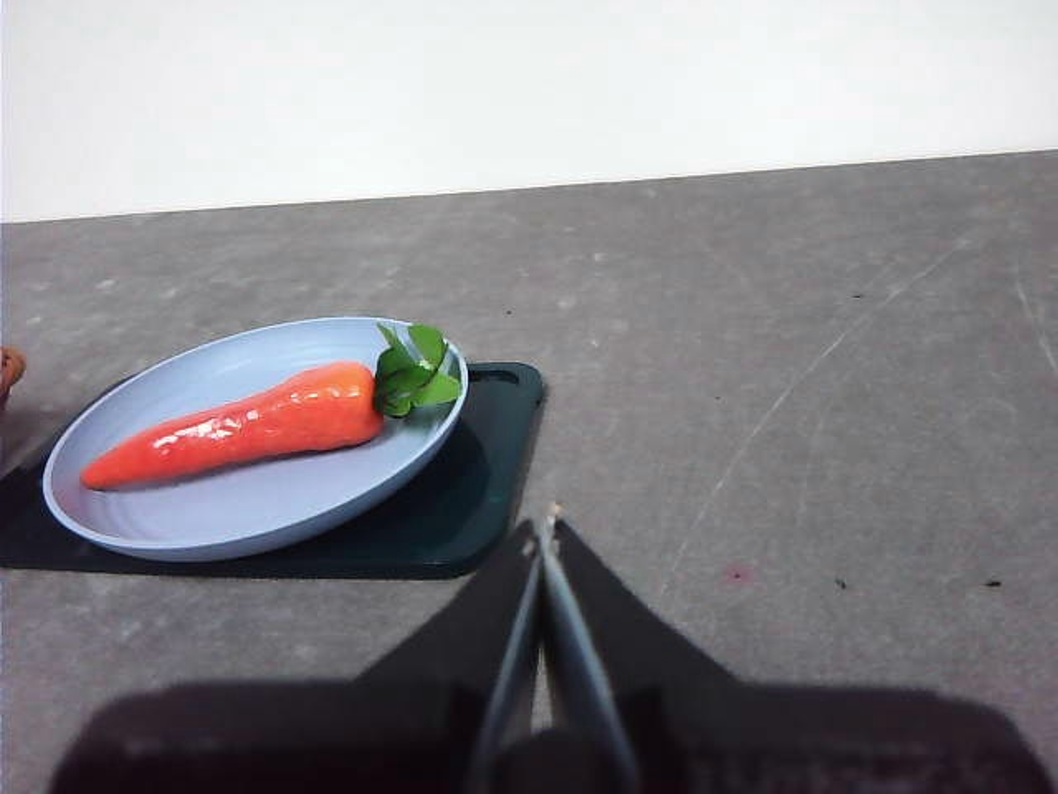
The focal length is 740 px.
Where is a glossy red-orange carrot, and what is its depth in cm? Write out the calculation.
Position in the image: (321, 409)
Edge pixels: (117, 445), (372, 398)
Apparent size = √((372 - 117)² + (445 - 398)²) = 259 px
Real size ≈ 12.0 cm
Distance from the camera = focal length × real size / apparent size = 740 × 12.0 / 259 = 34.3 cm
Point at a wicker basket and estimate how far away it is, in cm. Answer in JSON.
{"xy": [12, 371], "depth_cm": 37.5}
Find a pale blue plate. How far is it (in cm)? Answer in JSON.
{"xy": [266, 505], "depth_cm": 34.2}
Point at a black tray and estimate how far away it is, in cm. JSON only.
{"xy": [442, 521], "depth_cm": 32.4}
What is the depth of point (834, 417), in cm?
36.5
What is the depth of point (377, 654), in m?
0.275
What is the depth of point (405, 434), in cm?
37.6
